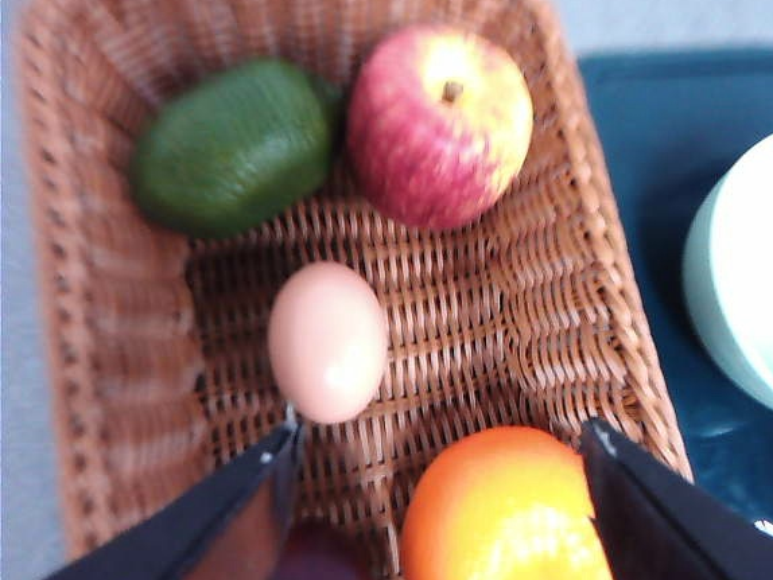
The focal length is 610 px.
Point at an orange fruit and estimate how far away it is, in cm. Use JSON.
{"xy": [505, 524], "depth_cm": 19.8}
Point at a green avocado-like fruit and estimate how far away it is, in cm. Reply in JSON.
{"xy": [236, 146], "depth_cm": 20.7}
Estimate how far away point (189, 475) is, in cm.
21.9
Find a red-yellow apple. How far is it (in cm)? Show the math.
Position in the image: (441, 127)
Edges: (403, 222), (471, 32)
Apparent span = √((471 − 403)² + (222 − 32)²) = 202 px
Physical span ≈ 7.6 cm
Distance from the camera = focal length × physical span / apparent span = 610 × 7.6 / 202 = 23.0 cm
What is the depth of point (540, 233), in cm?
25.8
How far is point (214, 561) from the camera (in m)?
0.09
